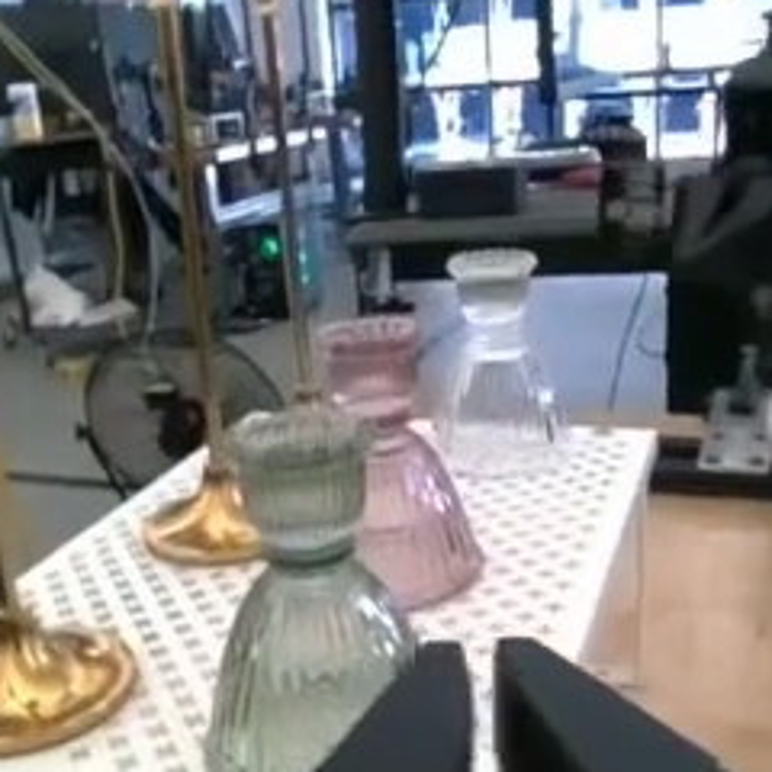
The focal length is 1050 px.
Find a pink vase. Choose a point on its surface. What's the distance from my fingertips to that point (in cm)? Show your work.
Where the fingertips would meet: pixel (468, 674), depth ≈ 11.0 cm
Pink vase: pixel (416, 545), depth ≈ 35.5 cm
Forward = object depth − fingertip depth = 35.5 − 11.0 = 24.5 cm
Right of the fingertips ≈ 0.5 cm
Down from the fingertips ≈ -0.1 cm
Distance = √(forward² + right² + down²) = √(24.5² + 0.5² + (-0.1)²) = 24.5 cm
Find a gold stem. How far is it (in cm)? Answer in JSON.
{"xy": [181, 175], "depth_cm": 37.7}
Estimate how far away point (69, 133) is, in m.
4.384
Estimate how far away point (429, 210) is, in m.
1.152
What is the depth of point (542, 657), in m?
0.099
